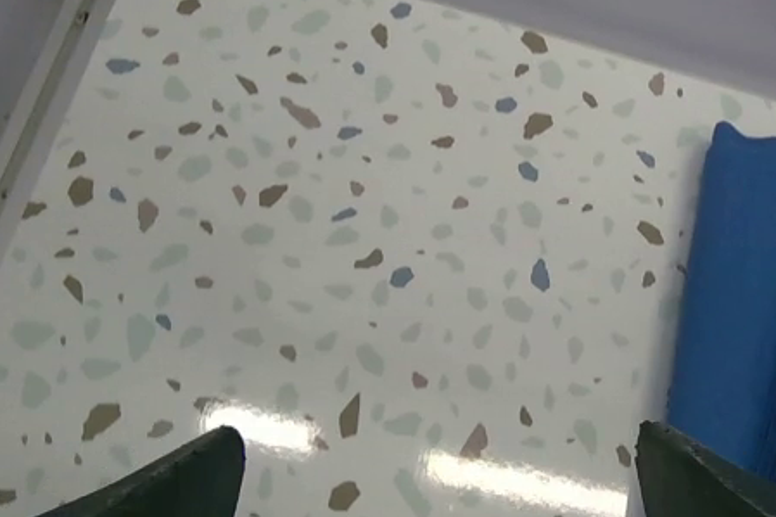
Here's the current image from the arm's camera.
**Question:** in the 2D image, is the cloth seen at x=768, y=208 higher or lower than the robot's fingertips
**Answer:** Higher.

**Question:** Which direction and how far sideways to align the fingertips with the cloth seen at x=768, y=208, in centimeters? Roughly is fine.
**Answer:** Right by 21 cm.

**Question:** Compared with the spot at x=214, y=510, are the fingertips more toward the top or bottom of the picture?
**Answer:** Top.

